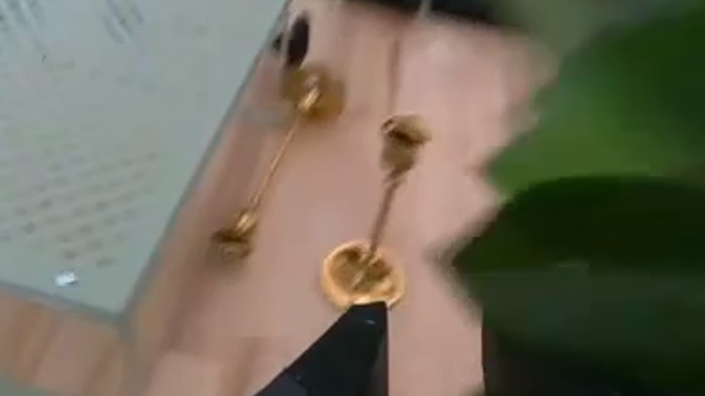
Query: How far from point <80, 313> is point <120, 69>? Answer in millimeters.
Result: around 167 mm
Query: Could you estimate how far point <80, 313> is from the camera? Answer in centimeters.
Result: around 28.1 cm
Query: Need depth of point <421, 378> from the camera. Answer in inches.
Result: around 18.0 in
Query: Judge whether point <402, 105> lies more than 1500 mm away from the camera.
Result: no
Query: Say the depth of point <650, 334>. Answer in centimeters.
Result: around 7.8 cm
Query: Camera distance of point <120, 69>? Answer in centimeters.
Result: around 38.4 cm
